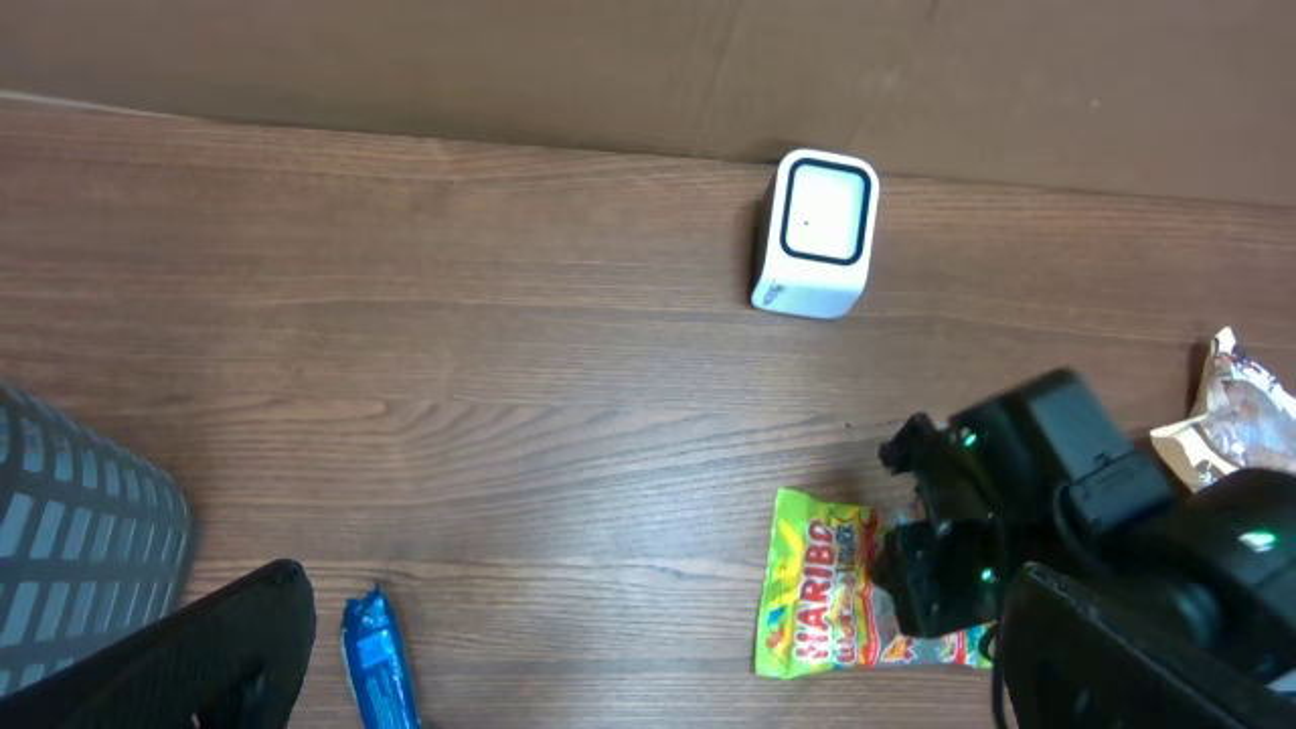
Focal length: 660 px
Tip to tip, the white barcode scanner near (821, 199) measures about 14 centimetres.
